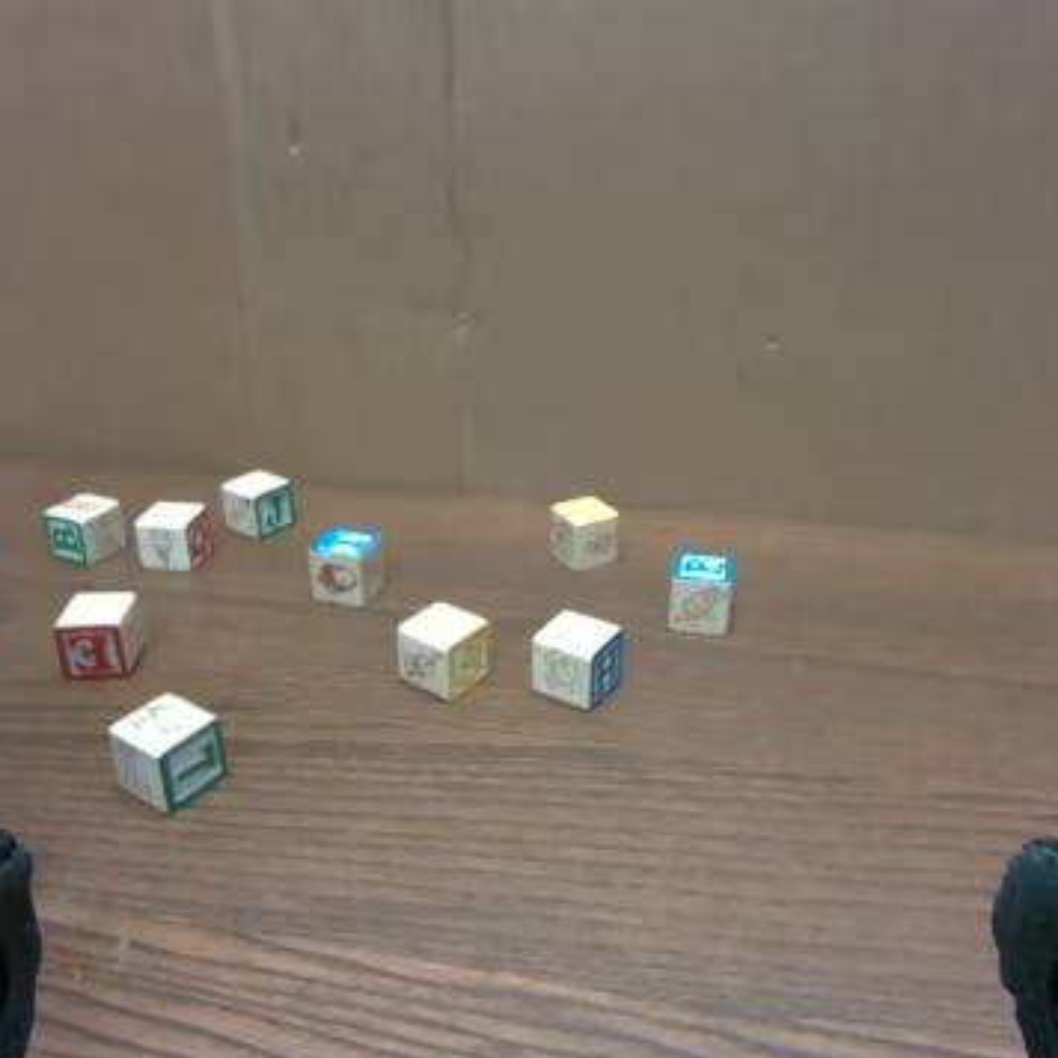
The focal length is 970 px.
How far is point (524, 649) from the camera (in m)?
0.479
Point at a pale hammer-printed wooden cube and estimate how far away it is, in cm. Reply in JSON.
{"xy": [167, 738], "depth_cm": 36.5}
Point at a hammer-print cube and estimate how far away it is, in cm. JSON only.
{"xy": [102, 634], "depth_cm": 44.5}
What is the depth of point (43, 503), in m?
0.637
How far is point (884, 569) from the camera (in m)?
0.560
